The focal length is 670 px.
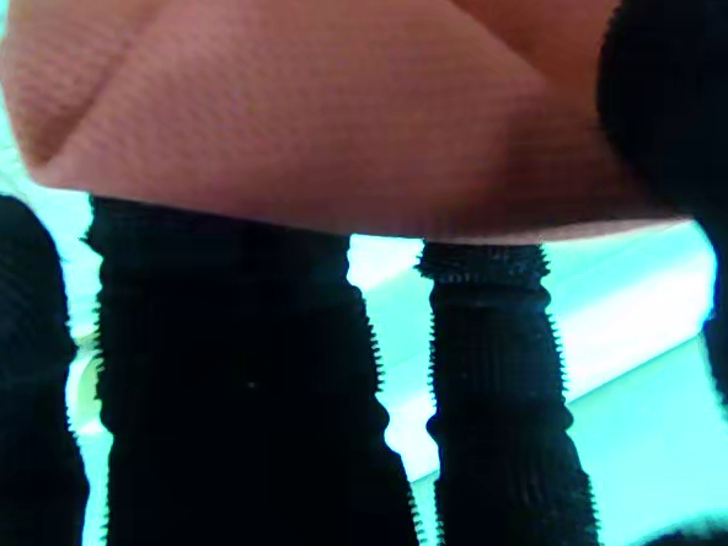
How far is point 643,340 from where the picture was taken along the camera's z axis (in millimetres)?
554

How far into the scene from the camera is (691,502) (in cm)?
51.6

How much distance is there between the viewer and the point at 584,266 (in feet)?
1.81

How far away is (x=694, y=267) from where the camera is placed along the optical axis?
1.852ft

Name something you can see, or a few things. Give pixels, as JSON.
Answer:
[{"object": "shirt", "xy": [285, 85]}]

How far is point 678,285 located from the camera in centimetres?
56.1
